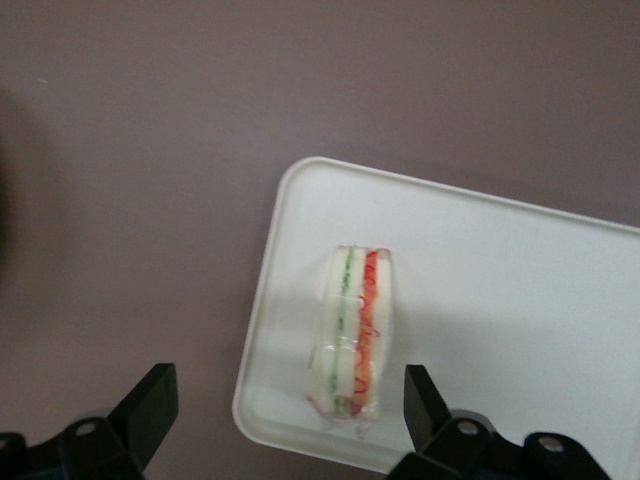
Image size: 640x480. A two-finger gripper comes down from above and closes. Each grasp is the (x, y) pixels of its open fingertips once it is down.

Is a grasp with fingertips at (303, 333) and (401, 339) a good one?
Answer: Yes

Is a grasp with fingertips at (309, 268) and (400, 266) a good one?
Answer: No

